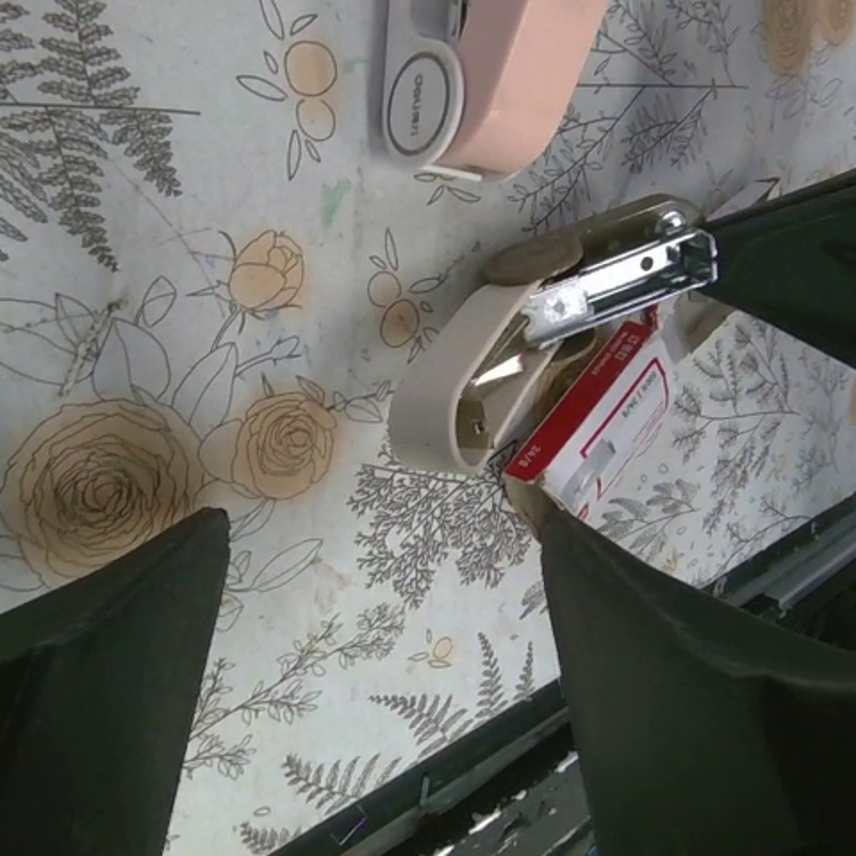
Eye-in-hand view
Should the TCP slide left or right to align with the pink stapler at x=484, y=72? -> right
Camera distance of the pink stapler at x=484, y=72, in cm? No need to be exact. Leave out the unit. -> 14
